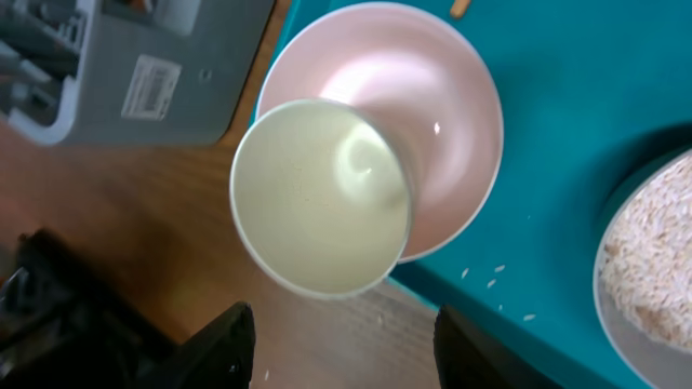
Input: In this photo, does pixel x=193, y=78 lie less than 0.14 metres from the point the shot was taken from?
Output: Nope
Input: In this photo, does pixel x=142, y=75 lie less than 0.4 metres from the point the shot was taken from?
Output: Yep
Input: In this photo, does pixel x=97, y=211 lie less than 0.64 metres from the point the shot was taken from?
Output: Yep
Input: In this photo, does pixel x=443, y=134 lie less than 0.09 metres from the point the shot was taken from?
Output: Nope
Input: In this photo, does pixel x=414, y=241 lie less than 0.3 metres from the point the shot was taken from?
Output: Yep
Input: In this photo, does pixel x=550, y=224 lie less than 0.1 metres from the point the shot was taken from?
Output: Nope
